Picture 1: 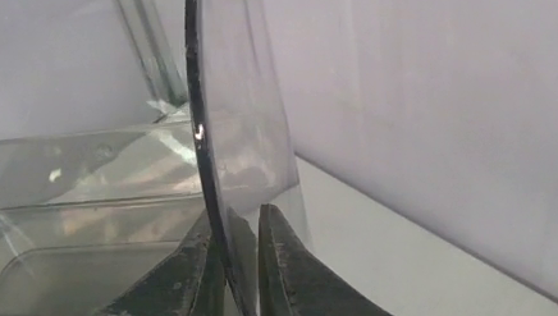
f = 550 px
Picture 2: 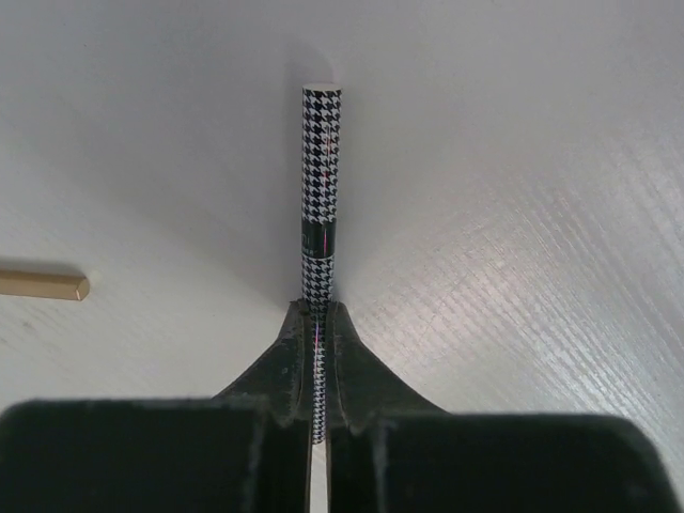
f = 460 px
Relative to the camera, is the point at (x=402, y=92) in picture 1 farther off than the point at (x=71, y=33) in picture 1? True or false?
False.
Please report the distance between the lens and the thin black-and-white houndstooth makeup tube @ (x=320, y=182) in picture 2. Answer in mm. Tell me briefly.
Roughly 122 mm.
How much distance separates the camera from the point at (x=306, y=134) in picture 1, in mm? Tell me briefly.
I'd say 507 mm.
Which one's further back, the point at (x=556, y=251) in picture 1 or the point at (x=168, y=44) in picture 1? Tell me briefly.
The point at (x=168, y=44) in picture 1 is farther.
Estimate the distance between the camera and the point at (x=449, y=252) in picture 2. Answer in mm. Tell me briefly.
I'd estimate 138 mm.
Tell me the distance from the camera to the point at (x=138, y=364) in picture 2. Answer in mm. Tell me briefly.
About 169 mm from the camera.
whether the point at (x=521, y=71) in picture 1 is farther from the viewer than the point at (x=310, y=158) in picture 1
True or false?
False.
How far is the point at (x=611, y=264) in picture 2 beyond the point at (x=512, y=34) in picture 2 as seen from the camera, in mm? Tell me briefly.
The gap is 30 mm.
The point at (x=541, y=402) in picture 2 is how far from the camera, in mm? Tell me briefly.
168 mm.
